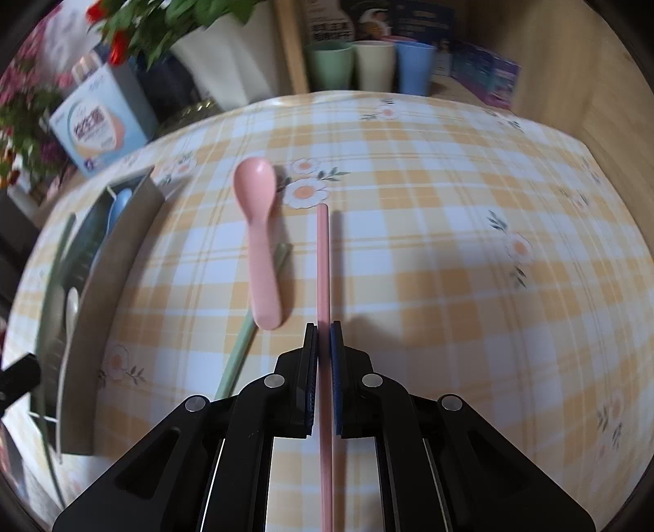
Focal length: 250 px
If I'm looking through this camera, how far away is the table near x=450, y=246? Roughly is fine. The table near x=450, y=246 sits 16 centimetres from the camera.
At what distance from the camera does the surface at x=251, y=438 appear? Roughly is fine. From the lens, the surface at x=251, y=438 is about 5 centimetres away.
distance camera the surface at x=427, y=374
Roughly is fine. The z-distance from the camera to the surface at x=427, y=374 is 12 centimetres.
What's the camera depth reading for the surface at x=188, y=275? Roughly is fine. From the lens, the surface at x=188, y=275 is about 17 centimetres away.
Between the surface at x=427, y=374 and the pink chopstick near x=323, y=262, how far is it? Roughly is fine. The actual distance between the pink chopstick near x=323, y=262 and the surface at x=427, y=374 is close to 9 centimetres.
